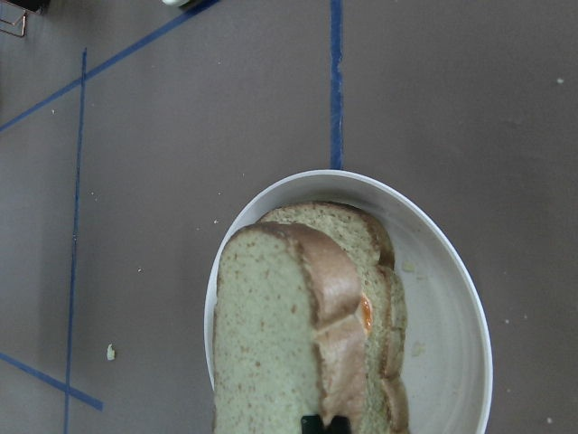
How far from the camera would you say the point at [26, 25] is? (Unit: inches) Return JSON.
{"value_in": 28.4}
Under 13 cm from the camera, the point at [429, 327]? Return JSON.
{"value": false}
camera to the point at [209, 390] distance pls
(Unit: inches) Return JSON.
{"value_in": 13.7}
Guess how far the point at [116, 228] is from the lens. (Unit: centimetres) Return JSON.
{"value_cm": 46.5}
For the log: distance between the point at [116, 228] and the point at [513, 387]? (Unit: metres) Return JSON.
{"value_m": 0.406}
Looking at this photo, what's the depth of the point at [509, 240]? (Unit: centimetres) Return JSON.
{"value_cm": 21.0}
